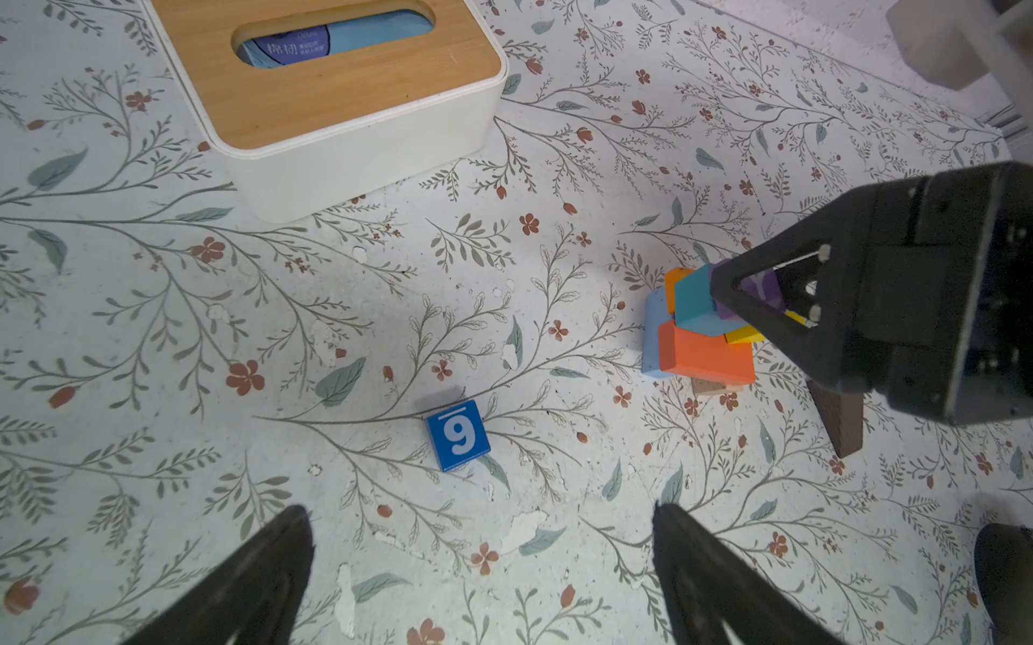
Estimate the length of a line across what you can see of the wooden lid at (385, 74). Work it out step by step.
True span ≈ 16.4 cm
Edge pixels: (186, 74), (496, 74)
Apparent span = 496 − 186 = 310 px
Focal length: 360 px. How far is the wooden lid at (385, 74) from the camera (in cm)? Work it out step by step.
Distance = focal length × true span / apparent span = 360 × 16.4 / 310 = 19.0 cm
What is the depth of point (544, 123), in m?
0.307
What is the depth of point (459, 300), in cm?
24.5
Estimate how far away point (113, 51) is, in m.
0.233
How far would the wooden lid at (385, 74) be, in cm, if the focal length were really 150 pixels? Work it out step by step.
Distance = focal length × true span / apparent span = 150 × 16.4 / 310 = 7.9 cm
